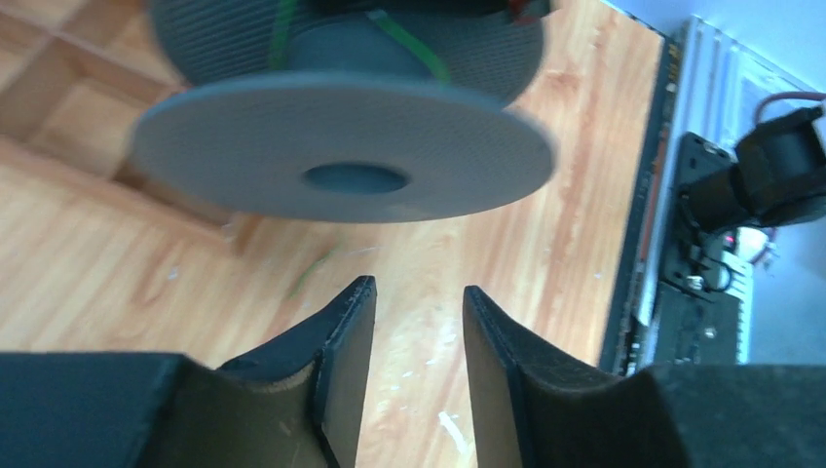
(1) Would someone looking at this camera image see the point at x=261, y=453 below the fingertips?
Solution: Yes.
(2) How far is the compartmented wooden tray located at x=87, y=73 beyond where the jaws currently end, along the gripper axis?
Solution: I'd say 8.7 in.
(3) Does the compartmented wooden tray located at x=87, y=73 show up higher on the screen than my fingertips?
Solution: Yes.
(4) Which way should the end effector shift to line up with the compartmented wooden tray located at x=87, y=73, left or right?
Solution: Going by the photo, left.
